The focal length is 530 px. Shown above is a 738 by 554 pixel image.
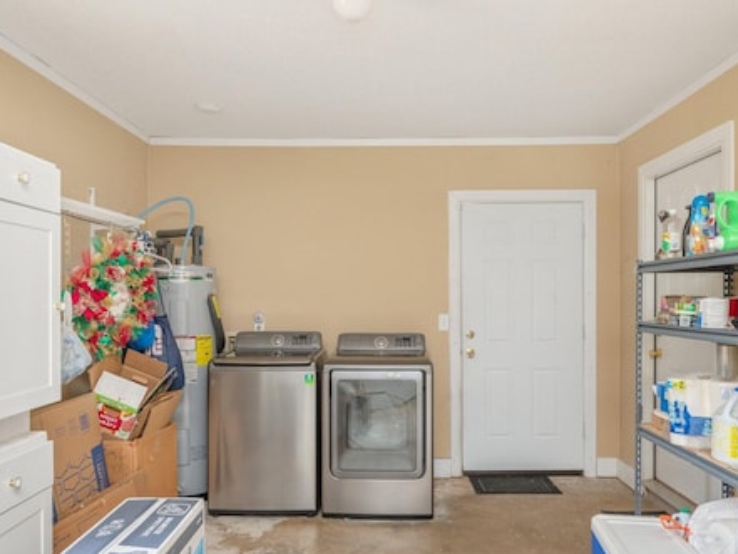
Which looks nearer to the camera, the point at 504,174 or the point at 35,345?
the point at 35,345

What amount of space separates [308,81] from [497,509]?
260 cm

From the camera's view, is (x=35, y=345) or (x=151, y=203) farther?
(x=151, y=203)

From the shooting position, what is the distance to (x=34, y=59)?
248cm

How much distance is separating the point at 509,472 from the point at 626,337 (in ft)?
3.99

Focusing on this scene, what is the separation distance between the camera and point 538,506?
3.11 m

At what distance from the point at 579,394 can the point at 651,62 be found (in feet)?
6.95

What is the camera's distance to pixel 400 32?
2.22 metres

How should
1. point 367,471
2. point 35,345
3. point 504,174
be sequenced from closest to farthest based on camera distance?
point 35,345 < point 367,471 < point 504,174

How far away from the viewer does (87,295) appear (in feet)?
8.16

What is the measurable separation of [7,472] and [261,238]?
7.79 ft

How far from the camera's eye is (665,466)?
3197 mm

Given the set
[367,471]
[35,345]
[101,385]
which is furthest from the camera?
[367,471]

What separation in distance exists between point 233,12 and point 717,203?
188 cm

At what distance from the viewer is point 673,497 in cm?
305

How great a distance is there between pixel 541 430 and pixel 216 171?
9.42 ft

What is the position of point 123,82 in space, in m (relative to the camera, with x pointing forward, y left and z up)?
(2.77, 1.25, 0.98)

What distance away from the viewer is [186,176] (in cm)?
371

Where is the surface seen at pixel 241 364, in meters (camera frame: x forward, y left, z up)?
(3.05, 0.73, -0.51)

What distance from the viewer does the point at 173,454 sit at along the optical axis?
287cm

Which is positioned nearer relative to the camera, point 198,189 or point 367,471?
point 367,471

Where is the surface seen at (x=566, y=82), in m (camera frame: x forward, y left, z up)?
(2.75, -1.01, 0.98)

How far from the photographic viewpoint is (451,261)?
12.0ft
